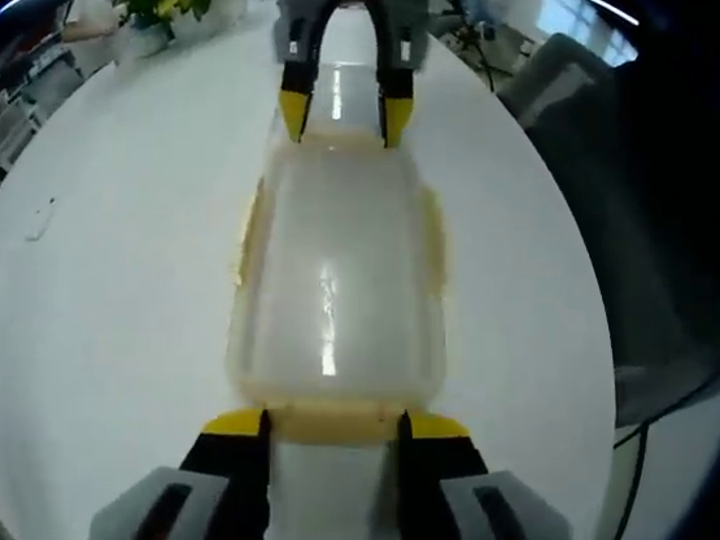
Input: Say how far the surface at (291, 281) is from the surface at (123, 313). Give it in cm.
Output: 11.8
Input: From where this photo was taken, how far away is the surface at (291, 281)? Give it in cm.
Output: 14.3
Input: Estimate the distance from the camera to the surface at (123, 313). Give it in cm.
Output: 12.6
Input: distance the surface at (145, 155) and the surface at (435, 155)
Give it in cm.
Output: 27.3
Input: I need to know which of the surface at (350, 147) and the surface at (343, 475) is farther from the camera.
Output: surface at (350, 147)
